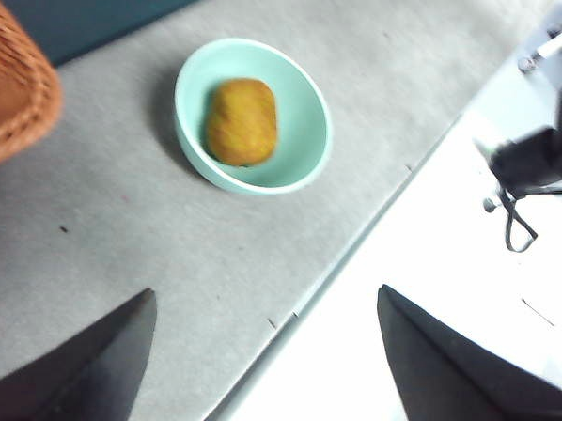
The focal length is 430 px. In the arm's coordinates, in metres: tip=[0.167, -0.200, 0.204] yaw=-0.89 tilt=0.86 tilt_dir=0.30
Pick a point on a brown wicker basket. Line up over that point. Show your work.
Brown wicker basket: at (11, 86)
Spot straight below the gripper: (160, 349)
Gap right in the picture: about -0.106 m
Gap up in the picture: about 0.132 m
Picture right, in the arm's axes = (cos(yaw), sin(yaw)) = (cos(-0.89), sin(-0.89)) = (0.629, -0.777)
Picture up, in the arm's axes = (-sin(yaw), cos(yaw)) = (0.777, 0.629)
Move = gap right * picture right + gap up * picture up = -0.106 * (0.629, -0.777) + 0.132 * (0.777, 0.629) = (0.036, 0.165) m
New position = tip + move = (0.167, -0.200) + (0.036, 0.165) = (0.203, -0.035) m
Distance to move = sqrt(0.036^2 + 0.165^2) = 0.169 m
Lined up already (within 0.02 m)? 0.169 >= 0.02, so no
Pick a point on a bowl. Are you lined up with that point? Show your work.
Bowl: at (302, 152)
Spot straight below the gripper: (160, 349)
Gap right in the picture: about 0.089 m
Gap up in the picture: about 0.144 m
Picture right, in the arm's axes = (cos(yaw), sin(yaw)) = (cos(-0.89), sin(-0.89)) = (0.629, -0.777)
Picture up, in the arm's axes = (-sin(yaw), cos(yaw)) = (0.777, 0.629)
Move = gap right * picture right + gap up * picture up = 0.089 * (0.629, -0.777) + 0.144 * (0.777, 0.629) = (0.168, 0.021) m
New position = tip + move = (0.167, -0.200) + (0.168, 0.021) = (0.335, -0.179) m
Distance to move = sqrt(0.168^2 + 0.021^2) = 0.169 m
Lined up (within 0.02 m)? 0.169 >= 0.02, so no
